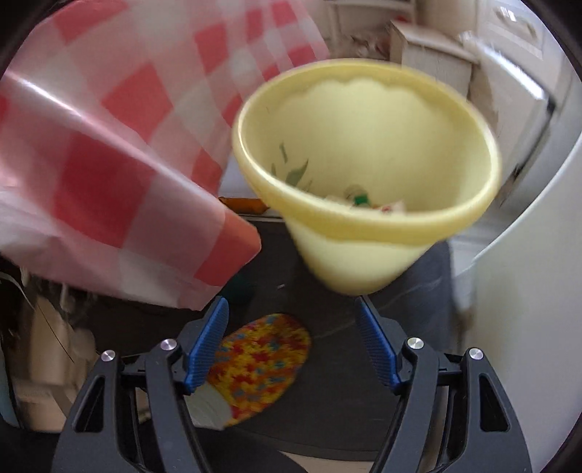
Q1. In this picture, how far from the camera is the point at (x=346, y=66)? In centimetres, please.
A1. The estimated depth of the point at (x=346, y=66) from the camera is 17.8 centimetres.

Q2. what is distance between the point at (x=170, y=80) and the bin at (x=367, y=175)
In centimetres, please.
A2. The 3D distance between the point at (x=170, y=80) and the bin at (x=367, y=175) comes to 28.0 centimetres.

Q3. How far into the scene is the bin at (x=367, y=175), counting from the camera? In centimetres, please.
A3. Looking through the camera, the bin at (x=367, y=175) is about 30.7 centimetres away.

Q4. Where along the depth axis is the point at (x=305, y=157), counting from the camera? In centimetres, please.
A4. Looking through the camera, the point at (x=305, y=157) is about 27.1 centimetres away.

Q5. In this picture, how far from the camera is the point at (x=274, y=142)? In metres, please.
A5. Along the camera's viewing axis, the point at (x=274, y=142) is 0.210 metres out.

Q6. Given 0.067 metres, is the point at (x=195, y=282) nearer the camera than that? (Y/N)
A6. N

